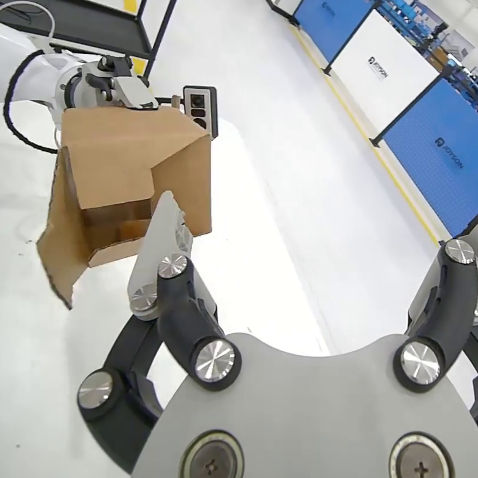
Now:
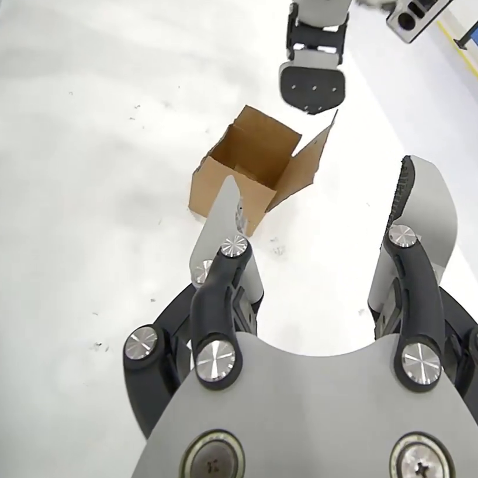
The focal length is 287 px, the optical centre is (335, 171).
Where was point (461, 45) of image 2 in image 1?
[375, 144]
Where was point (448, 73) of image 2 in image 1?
[363, 167]
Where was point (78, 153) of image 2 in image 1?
out of view
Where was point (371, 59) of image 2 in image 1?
[293, 153]
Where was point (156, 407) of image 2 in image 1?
on the gripper
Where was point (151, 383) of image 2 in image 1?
on the gripper
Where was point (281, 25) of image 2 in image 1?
hidden
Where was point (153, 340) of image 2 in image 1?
on the gripper
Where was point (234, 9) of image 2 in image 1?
hidden
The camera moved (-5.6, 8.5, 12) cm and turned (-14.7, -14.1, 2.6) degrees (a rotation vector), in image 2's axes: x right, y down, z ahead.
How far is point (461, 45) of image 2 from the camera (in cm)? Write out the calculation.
In image 1: (375, 144)
Lens distortion: too large to triangulate
Estimated depth ≈ 258.1 cm
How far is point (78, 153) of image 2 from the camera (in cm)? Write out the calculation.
In image 1: out of view, so can't triangulate
Estimated depth ≈ 31.0 cm
